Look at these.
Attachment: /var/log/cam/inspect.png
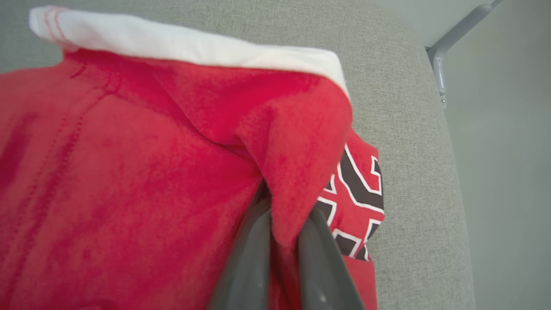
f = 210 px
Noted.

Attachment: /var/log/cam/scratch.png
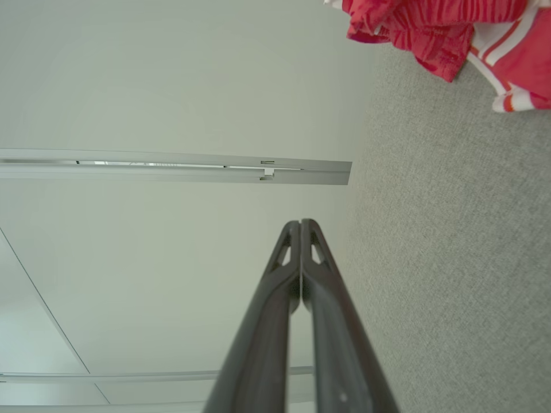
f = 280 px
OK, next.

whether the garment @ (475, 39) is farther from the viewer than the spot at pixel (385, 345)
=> No.
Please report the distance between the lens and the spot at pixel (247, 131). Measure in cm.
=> 70.0
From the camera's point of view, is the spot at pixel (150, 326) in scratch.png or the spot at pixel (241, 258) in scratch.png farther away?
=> spot at pixel (150, 326) in scratch.png
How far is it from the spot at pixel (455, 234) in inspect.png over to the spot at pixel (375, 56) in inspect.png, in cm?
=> 18.0
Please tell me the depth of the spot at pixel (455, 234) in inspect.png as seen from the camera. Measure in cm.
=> 16.7
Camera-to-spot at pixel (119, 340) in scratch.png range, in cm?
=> 119.1
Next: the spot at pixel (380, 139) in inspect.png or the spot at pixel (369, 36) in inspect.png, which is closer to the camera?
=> spot at pixel (380, 139) in inspect.png
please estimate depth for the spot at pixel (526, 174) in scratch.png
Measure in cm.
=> 13.0
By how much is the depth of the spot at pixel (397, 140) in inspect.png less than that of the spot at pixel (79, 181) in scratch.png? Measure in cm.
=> 58.5
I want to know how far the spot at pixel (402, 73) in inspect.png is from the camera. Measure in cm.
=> 22.3
